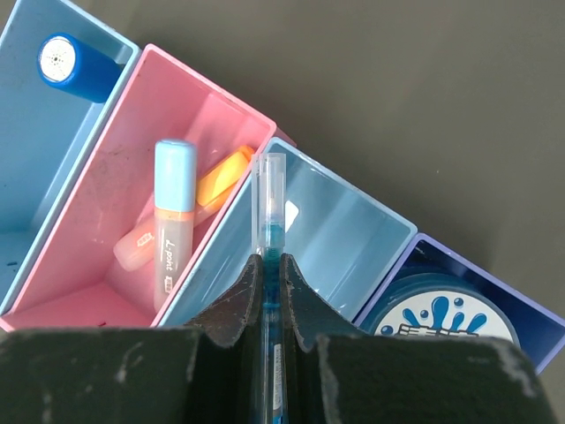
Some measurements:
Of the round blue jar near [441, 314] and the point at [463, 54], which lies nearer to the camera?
round blue jar near [441, 314]
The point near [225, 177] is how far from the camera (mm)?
207
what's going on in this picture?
a dark gripper is holding a clear and blue stick-like item over a row of colorful bins with small containers in them.
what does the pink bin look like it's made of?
plastic
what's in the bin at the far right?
a round container with blue splash shapes on its lid
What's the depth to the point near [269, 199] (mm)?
138
